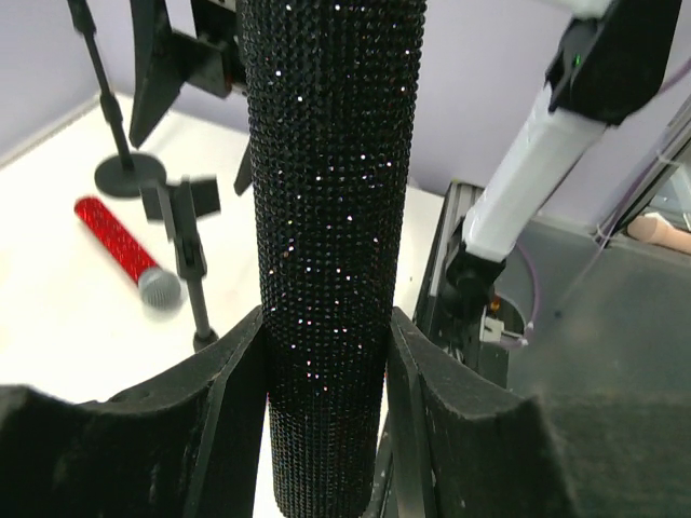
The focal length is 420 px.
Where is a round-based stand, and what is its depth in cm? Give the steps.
Position in the image: (119, 182)
Endpoints: (95, 175), (165, 175)
Size in the image = 165 − 95 = 70 px
Real size ≈ 10.9 cm
Distance from the camera = focal length × real size / size in the image = 420 × 10.9 / 70 = 65.4 cm
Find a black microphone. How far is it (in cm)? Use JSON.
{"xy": [332, 64], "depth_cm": 8.1}
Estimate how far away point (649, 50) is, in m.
0.304
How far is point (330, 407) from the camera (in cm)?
12.0
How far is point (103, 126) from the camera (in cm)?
78.9
